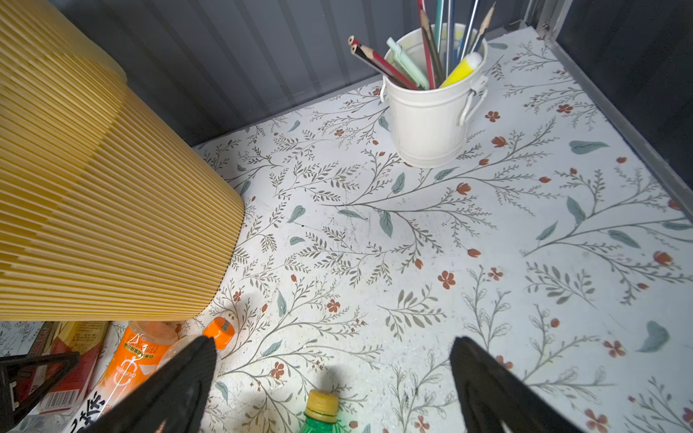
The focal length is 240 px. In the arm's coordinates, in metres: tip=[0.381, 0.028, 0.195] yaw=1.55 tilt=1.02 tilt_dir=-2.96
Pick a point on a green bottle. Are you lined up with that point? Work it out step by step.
Green bottle: pixel (323, 402)
Where the gripper would land if it went straight down: (388, 356)
Error right in the image: about -0.059 m
Error up in the image: about -0.034 m
Image right, in the arm's axes = (cos(yaw), sin(yaw)) = (cos(1.55), sin(1.55)) = (0.021, 1.000)
Image up, in the arm's axes = (-sin(yaw), cos(yaw)) = (-1.000, 0.021)
Move = error right * image right + error up * image up = -0.059 * (0.021, 1.000) + (-0.034) * (-1.000, 0.021) = (0.033, -0.060) m
New position = tip + move = (0.381, 0.028) + (0.033, -0.060) = (0.414, -0.032) m
Length of the move = sqrt(0.033^2 + (-0.060)^2) = 0.068 m
Lined up (within 0.02 m)? 0.068 >= 0.02, so no
